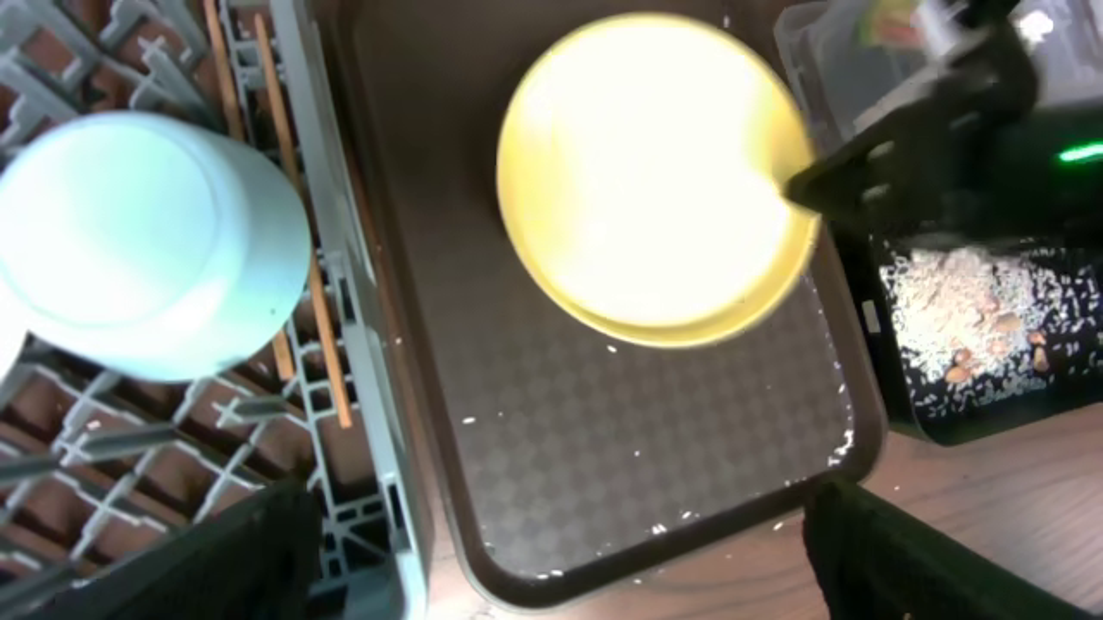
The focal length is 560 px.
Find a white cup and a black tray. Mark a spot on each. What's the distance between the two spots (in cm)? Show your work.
White cup: pixel (155, 229), depth ≈ 21.6 cm
Black tray: pixel (623, 448), depth ≈ 35.0 cm
Offset in the image plane ≈ 23.0 cm
Depth offset = 35.0 − 21.6 = 13.4 cm
Distance = √(offset in the image plane² + depth offset²) = √(23.0² + 13.4²) = 26.6 cm
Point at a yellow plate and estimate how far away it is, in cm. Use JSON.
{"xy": [652, 147], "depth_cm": 34.7}
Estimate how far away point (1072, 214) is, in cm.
21.7
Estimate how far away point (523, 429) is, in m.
0.337
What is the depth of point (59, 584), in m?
0.260
